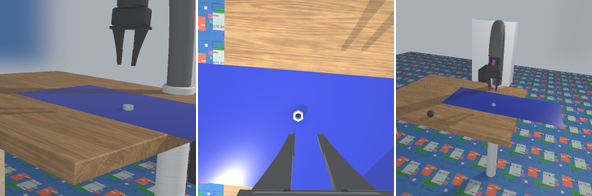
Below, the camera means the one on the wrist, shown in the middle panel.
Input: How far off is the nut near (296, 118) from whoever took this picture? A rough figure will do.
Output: 24 cm
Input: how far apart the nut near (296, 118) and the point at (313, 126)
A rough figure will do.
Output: 4 cm
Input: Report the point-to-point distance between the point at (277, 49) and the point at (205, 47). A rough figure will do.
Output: 128 cm
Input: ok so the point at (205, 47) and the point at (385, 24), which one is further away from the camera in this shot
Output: the point at (205, 47)
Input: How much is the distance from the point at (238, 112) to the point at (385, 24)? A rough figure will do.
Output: 33 cm
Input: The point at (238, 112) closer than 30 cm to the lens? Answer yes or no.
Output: yes
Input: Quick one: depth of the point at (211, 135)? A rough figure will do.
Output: 26 cm
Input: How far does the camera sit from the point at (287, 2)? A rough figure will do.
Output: 21 cm
